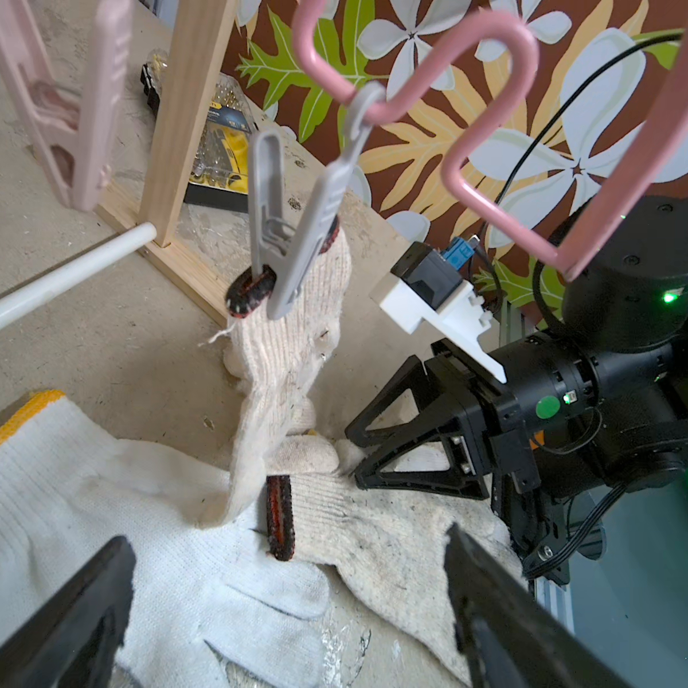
[request] Trimming the picture from its right side, which would disappear sooner: the grey clip located at (285, 239) or the yellow cuff located at (82, 477)?
[reply] the grey clip
[request] Scanning the image from left to right, is the yellow cuff located at (82, 477) passed before the grey clip located at (285, 239)?
[reply] yes
[request] Suppose a lens blur is added that grows stronger with distance from the camera. Which of the yellow cuff located at (82, 477) or the grey clip located at (285, 239) would be more blurred?
[reply] the yellow cuff
[request] Measuring distance in pixels from the image's bottom edge, which of the yellow cuff located at (82, 477) or the grey clip located at (285, 239) is farther?
[reply] the grey clip
